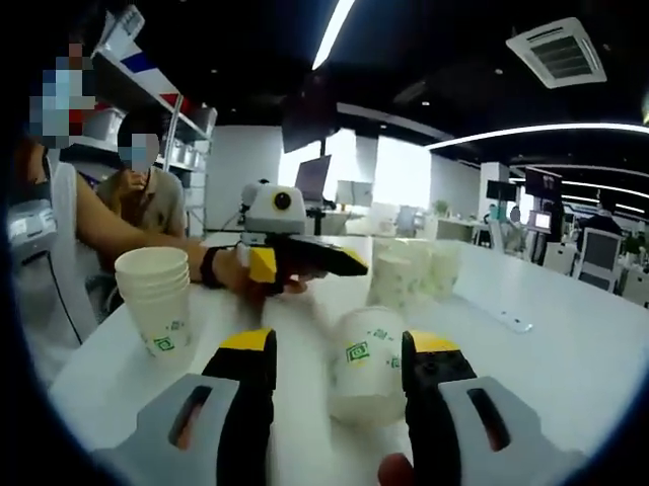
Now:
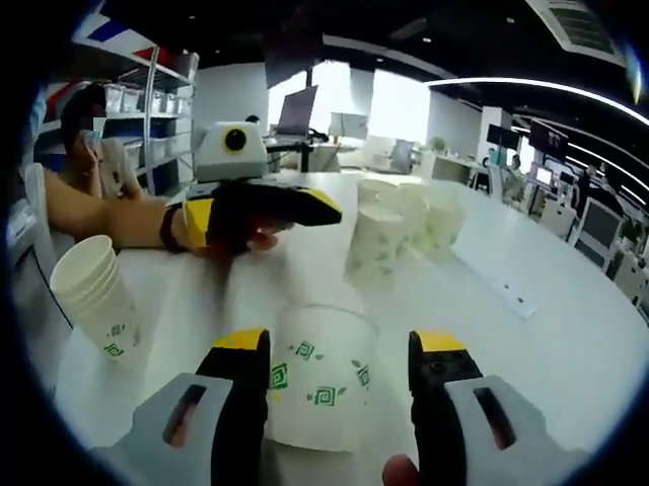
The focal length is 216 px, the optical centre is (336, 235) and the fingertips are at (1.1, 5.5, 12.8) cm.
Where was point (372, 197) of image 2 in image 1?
[386, 249]
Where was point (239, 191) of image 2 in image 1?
[285, 244]
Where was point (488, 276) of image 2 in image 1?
[486, 307]
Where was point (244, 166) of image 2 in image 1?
[288, 223]
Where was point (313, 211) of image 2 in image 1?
[344, 264]
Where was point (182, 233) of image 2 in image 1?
[225, 271]
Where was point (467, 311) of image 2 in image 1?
[469, 332]
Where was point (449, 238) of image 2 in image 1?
[451, 280]
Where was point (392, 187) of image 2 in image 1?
[401, 243]
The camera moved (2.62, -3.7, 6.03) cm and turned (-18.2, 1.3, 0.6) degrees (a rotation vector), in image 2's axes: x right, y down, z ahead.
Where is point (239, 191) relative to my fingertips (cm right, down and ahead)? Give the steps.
Match in image 1: (285, 244)
Lens distortion: too large to triangulate
Estimated depth ≈ 20.1 cm
Right of the camera ≈ -9.8 cm
Down from the camera ≈ -4.4 cm
Offset = (right, down, depth) - fingertips = (-9.8, -4.4, 20.1) - (1.1, 5.5, 12.8) = (-10.9, -9.9, 7.3) cm
Between the fingers? no
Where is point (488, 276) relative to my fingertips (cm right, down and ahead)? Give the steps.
Match in image 1: (486, 307)
Lens distortion: too large to triangulate
Estimated depth ≈ 26.7 cm
Right of the camera ≈ 23.3 cm
Down from the camera ≈ 6.4 cm
Offset = (right, down, depth) - fingertips = (23.3, 6.4, 26.7) - (1.1, 5.5, 12.8) = (22.2, 0.9, 13.9) cm
Between the fingers? no
